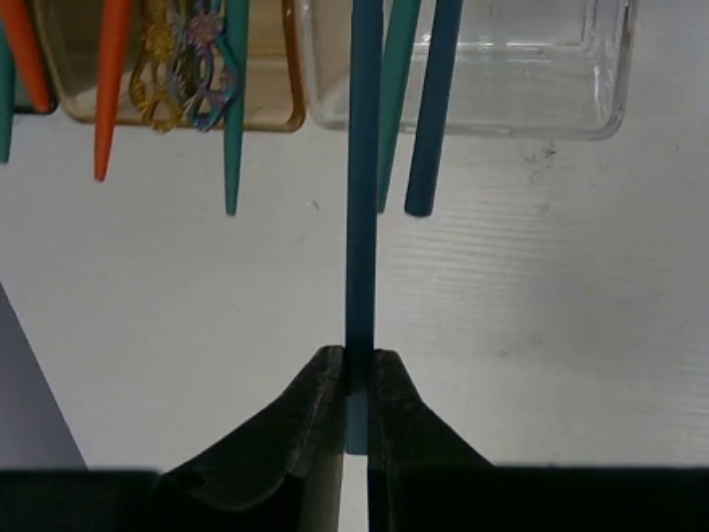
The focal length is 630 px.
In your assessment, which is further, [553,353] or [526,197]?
[553,353]

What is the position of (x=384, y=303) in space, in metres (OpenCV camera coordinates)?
(0.013, 0.017, 0.275)

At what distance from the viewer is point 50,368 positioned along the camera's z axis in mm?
375

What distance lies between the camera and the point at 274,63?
0.766 ft

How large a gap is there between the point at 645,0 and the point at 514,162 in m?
0.065

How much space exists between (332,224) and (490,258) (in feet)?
0.219

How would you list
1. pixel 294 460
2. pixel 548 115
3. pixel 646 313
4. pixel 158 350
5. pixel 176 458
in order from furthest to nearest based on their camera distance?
pixel 176 458, pixel 158 350, pixel 646 313, pixel 548 115, pixel 294 460

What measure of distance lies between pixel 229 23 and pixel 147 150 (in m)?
0.119

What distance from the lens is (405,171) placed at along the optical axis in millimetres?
238

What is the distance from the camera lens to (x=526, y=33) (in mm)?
206

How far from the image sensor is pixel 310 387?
115 millimetres

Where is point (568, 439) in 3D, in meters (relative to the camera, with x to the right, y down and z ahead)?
(0.097, 0.078, 0.278)

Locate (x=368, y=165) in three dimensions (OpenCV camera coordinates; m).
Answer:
(0.003, -0.020, 0.125)

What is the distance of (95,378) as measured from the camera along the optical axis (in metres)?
0.365

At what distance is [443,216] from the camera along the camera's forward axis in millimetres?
247

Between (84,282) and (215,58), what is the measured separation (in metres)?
0.196

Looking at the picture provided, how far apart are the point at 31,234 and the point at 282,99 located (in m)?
0.210

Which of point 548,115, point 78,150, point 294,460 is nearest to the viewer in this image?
point 294,460

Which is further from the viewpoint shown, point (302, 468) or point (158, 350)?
point (158, 350)

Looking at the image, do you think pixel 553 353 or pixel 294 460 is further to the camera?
pixel 553 353

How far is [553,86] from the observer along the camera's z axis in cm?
21.1

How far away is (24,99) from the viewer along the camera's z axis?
0.668 feet

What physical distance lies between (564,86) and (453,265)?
8.1cm
